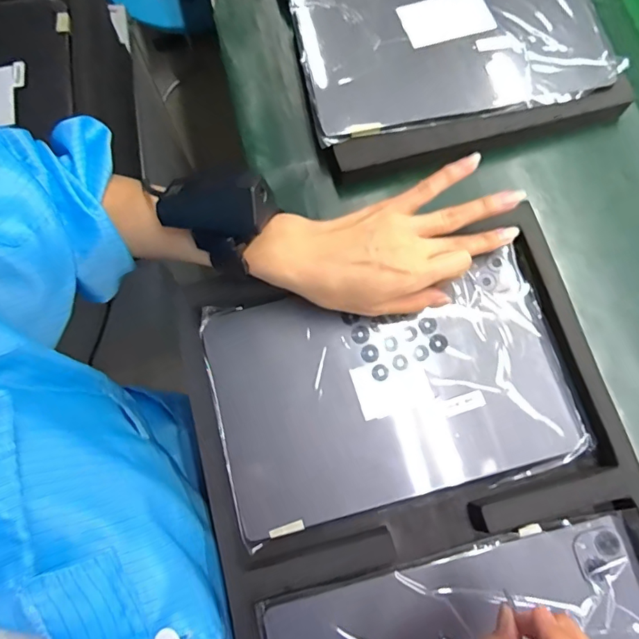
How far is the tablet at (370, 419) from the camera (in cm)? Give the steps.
Opposite edges: (219, 436), (551, 340)
True size ≈ 26.0 cm
Apparent size = √((551 − 219)² + (436 − 340)²) = 346 px
Focal length ≈ 480 px
Depth = focal length × true size ÷ apparent size = 480 × 26.0 ÷ 346 = 36.1 cm
